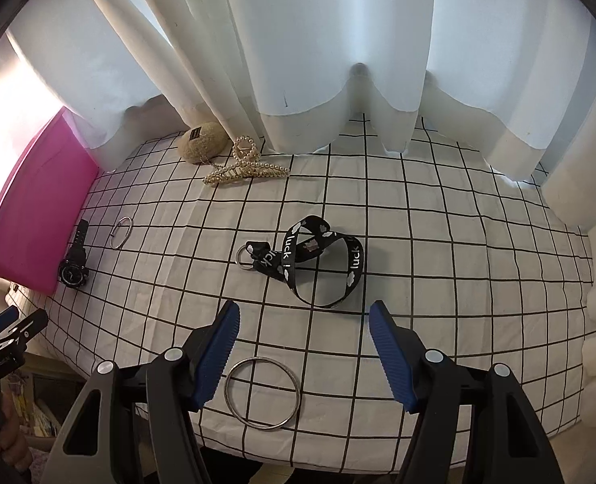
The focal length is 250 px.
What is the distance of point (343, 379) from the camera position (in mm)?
188

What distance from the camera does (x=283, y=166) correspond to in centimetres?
30.2

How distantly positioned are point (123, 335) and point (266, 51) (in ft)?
1.13

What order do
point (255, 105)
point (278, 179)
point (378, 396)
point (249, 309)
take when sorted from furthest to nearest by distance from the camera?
point (278, 179)
point (255, 105)
point (249, 309)
point (378, 396)

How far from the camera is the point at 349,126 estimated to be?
1.046 feet

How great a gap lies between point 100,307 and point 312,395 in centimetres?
29.9

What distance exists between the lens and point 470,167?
26.2 cm

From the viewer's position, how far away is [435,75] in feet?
0.75

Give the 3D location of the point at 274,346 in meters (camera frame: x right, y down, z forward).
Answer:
(-0.022, 0.094, 0.210)

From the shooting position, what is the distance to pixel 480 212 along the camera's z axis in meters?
0.23

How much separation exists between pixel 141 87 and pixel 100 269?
306mm

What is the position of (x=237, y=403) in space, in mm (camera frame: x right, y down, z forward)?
(-57, 149, 189)

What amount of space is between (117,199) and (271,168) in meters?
0.29

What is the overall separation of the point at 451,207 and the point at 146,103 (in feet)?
1.64

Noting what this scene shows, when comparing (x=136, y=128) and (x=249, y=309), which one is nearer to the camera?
(x=249, y=309)

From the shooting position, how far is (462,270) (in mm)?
209

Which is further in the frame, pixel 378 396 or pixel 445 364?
pixel 378 396

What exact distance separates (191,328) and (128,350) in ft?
0.33

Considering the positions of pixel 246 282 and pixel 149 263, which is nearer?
pixel 246 282

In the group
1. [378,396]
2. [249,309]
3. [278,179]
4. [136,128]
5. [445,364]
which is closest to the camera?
[445,364]

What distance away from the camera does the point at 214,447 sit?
17.3 cm

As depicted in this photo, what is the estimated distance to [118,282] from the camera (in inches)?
10.47

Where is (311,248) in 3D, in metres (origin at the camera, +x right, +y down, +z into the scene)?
(0.013, 0.006, 0.228)
